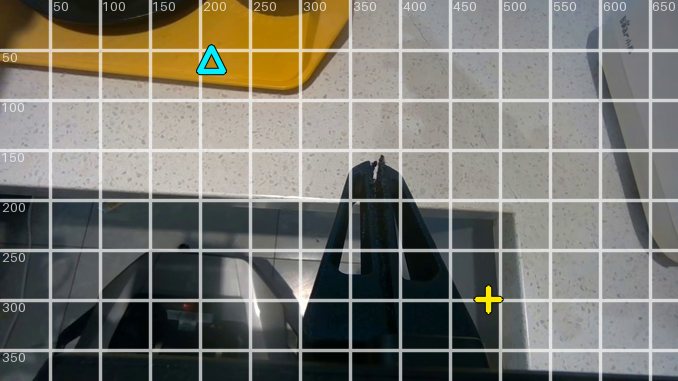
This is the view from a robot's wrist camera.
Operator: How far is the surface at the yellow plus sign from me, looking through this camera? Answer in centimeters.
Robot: 30.1
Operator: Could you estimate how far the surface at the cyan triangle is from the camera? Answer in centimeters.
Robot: 30.1
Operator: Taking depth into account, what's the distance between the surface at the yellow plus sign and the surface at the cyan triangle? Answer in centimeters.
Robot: 32.7
